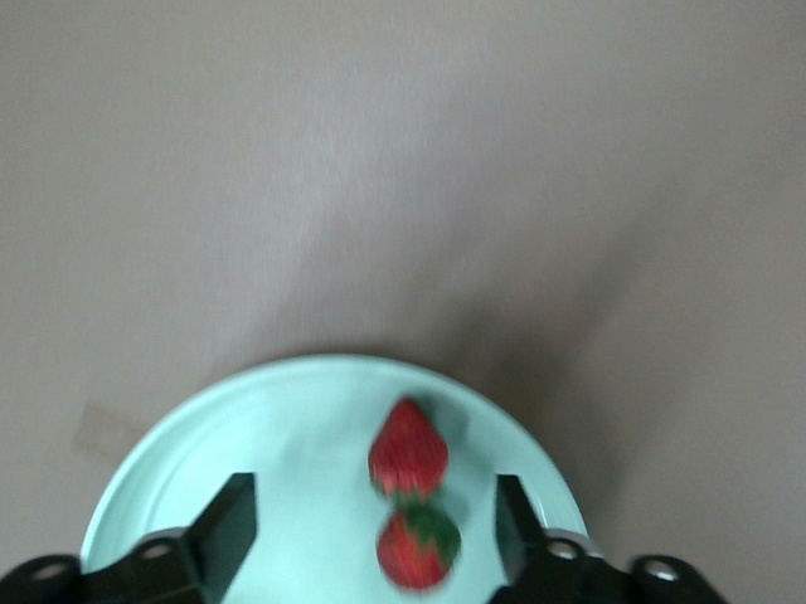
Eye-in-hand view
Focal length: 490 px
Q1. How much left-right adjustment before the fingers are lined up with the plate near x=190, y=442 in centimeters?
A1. 7.5 cm to the left.

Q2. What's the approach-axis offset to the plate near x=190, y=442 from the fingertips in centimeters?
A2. 2.7 cm.

